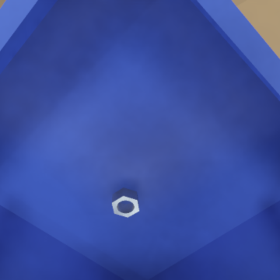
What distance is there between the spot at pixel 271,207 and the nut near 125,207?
5.7 cm
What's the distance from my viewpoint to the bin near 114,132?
11.1 cm
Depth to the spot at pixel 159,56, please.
9.7 cm
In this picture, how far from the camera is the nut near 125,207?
12.7 cm
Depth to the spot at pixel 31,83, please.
10.0 cm
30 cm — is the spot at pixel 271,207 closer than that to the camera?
Yes
